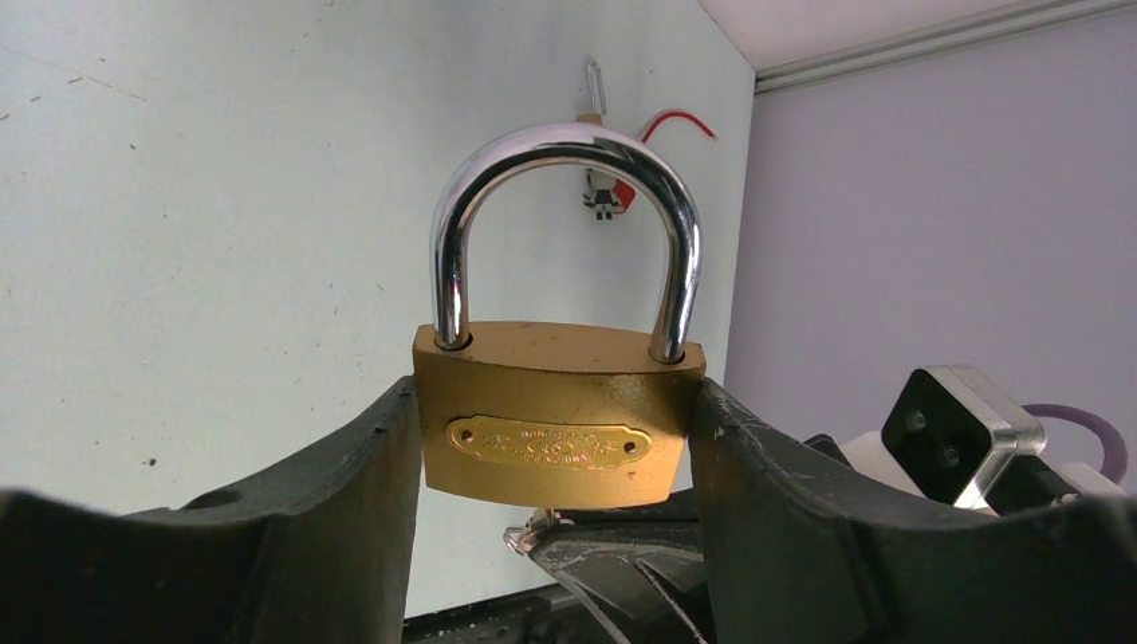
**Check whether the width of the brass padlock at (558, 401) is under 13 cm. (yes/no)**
yes

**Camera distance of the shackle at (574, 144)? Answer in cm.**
Close to 10.4 cm.

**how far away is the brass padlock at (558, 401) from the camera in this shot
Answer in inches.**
Somewhere near 5.1 in.

